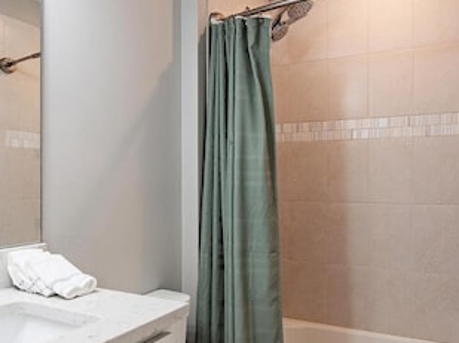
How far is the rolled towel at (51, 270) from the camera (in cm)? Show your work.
Edge pixels: (6, 263), (96, 285)
Physical span ≈ 25.3 cm
Apparent span = √((96 − 6)² + (285 − 263)²) = 93 px
Focal length ≈ 420 px
Distance from the camera = focal length × physical span / apparent span = 420 × 25.3 / 93 = 114.3 cm
